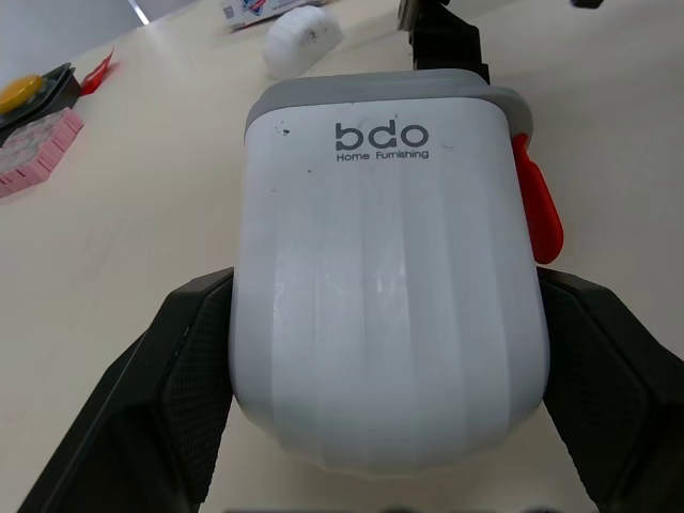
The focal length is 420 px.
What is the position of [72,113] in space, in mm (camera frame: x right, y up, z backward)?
(-283, 147, -431)

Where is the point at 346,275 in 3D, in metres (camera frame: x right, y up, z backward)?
(0.001, -0.004, -0.077)

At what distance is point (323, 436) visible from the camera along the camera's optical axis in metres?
0.070

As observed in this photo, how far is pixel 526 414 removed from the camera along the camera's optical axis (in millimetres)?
72

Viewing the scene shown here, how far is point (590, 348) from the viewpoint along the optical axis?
67mm

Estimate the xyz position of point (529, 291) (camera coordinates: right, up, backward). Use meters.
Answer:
(0.033, -0.006, -0.075)

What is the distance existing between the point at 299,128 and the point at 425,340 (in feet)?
0.178

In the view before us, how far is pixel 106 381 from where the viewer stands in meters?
0.061

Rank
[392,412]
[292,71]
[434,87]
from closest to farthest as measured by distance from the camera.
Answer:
[392,412], [434,87], [292,71]

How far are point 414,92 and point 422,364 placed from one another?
0.061m

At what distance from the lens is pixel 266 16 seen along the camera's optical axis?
420 mm

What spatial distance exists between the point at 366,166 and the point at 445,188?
17 millimetres

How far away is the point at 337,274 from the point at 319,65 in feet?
0.926

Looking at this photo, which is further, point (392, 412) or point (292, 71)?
point (292, 71)

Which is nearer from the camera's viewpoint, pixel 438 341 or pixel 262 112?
pixel 438 341

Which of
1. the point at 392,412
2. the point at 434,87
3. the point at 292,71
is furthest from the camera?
the point at 292,71

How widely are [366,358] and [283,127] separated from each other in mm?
56

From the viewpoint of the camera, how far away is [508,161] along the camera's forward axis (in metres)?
0.088

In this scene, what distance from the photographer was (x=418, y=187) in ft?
0.273

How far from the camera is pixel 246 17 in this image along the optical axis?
0.428 metres

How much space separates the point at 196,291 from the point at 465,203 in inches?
2.12

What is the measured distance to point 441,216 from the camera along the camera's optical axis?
3.16 inches
